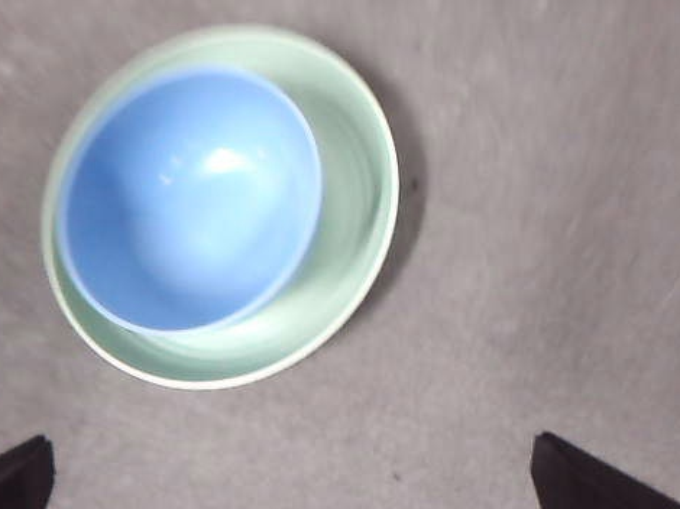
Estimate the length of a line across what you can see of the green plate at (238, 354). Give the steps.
Physical size ~ 19.9 cm
Edge pixels: (87, 340), (355, 73)
Size in the image = sqrt((355 - 87)**2 + (340 - 73)**2) = 378 px
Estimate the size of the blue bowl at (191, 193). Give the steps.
Physical size ~ 13.3 cm
Edge pixels: (57, 218), (321, 180)
Size in the image = sqrt((321 - 57)**2 + (218 - 180)**2) = 267 px
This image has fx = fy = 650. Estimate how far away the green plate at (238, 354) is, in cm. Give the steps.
Distance = focal length * physical size / size in the image = 650 * 19.9 / 378 = 34.2 cm
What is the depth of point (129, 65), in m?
0.408
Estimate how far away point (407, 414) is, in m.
0.320
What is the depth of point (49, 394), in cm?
37.7
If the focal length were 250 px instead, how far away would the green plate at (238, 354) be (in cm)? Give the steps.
Distance = focal length * physical size / size in the image = 250 * 19.9 / 378 = 13.2 cm
